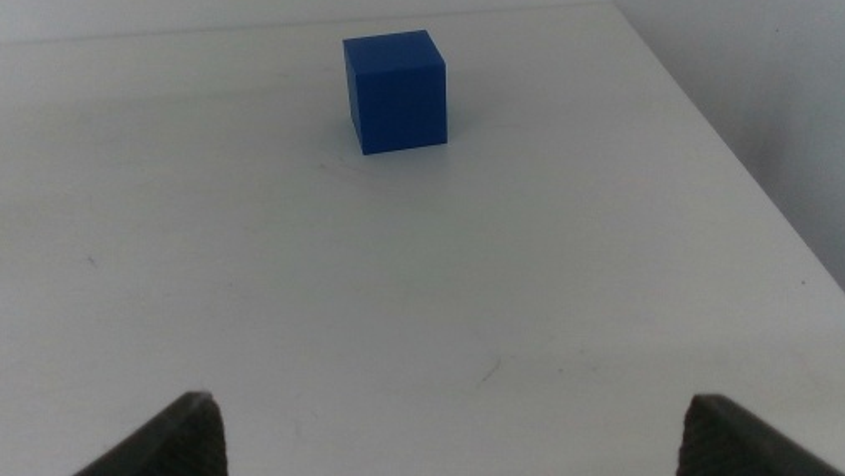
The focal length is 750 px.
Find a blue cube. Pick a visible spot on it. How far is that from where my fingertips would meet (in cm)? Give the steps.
Where the fingertips would meet: pixel (456, 441), depth ~ 11.9 cm
Blue cube: pixel (396, 91), depth ~ 42.5 cm
Forward = object depth - fingertip depth = 42.5 - 11.9 = 30.6 cm
Right of the fingertips ~ -1.7 cm
Down from the fingertips ~ -11.6 cm
Straight-line distance = sqrt(forward**2 + right**2 + down**2) = sqrt(30.6**2 + (-1.7)**2 + (-11.6)**2) = 32.8 cm
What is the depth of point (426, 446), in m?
0.276
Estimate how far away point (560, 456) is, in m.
0.270
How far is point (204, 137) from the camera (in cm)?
47.3
